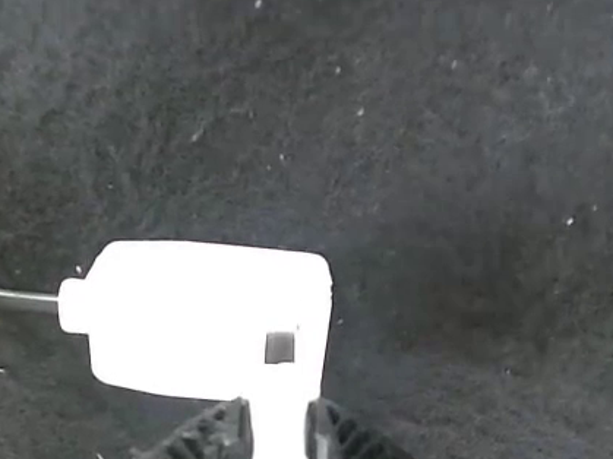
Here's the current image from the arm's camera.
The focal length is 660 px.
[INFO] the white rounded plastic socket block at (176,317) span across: 34 millimeters
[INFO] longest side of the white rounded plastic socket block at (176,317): 58 millimeters
